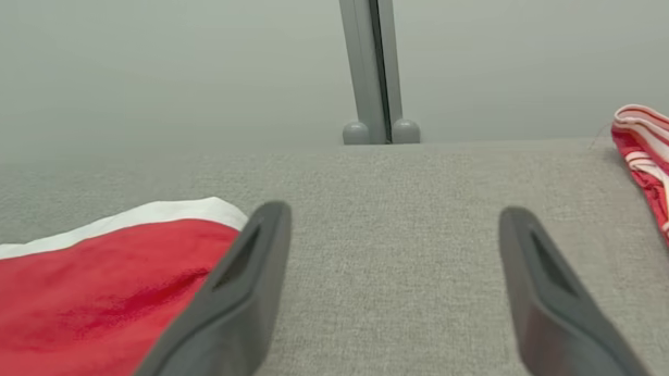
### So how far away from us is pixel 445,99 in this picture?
71.4 centimeters

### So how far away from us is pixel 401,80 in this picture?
71.4 centimeters

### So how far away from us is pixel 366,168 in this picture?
42.3 centimeters

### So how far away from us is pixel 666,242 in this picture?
29.1 centimeters

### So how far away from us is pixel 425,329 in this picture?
26.7 centimeters

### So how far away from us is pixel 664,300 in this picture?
25.7 centimeters

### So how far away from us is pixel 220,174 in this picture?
45.2 centimeters

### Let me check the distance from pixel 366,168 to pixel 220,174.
12.1 centimeters

